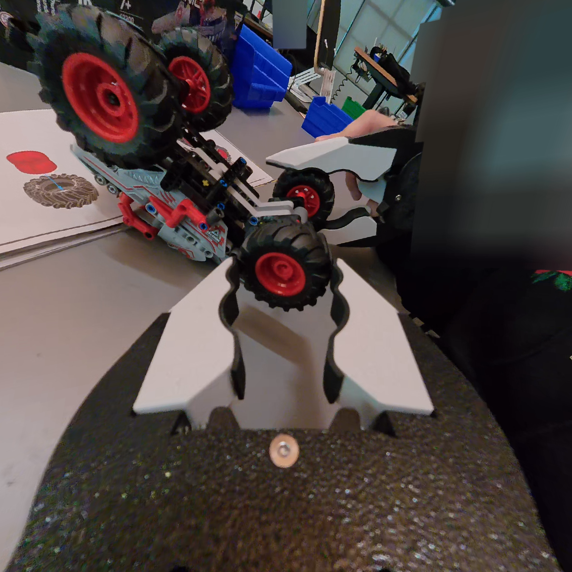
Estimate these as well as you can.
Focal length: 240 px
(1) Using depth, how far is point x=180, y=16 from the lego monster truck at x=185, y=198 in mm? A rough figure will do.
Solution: 298 millimeters
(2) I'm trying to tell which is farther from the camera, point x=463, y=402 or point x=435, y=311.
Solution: Point x=435, y=311
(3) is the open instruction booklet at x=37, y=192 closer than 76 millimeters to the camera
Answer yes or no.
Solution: No
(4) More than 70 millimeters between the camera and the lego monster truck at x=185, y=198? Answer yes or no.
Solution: Yes
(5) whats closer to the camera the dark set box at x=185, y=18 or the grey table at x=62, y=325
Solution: The grey table
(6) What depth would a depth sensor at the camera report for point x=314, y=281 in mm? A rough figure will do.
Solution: 131 millimeters
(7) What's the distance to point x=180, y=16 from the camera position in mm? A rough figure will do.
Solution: 287 millimeters
